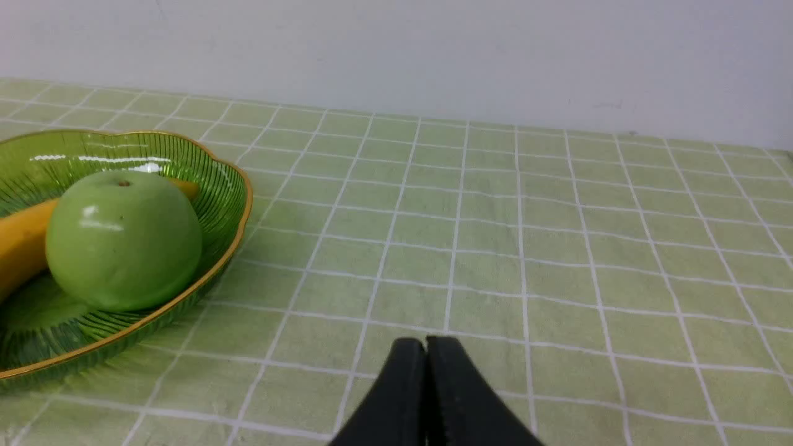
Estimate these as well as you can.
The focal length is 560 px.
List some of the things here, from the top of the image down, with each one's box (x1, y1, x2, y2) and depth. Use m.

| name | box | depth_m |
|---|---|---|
| green bowl | [0, 130, 253, 391] | 0.299 |
| green apple | [45, 170, 202, 312] | 0.278 |
| yellow banana | [0, 178, 199, 302] | 0.318 |

